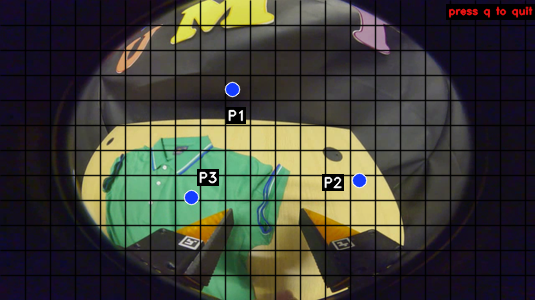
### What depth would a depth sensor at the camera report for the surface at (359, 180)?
About 24.6 centimetres

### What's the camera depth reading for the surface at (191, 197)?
About 18.1 centimetres

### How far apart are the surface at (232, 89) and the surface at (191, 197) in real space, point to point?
About 34.8 centimetres

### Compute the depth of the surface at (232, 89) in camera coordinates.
About 35.5 centimetres

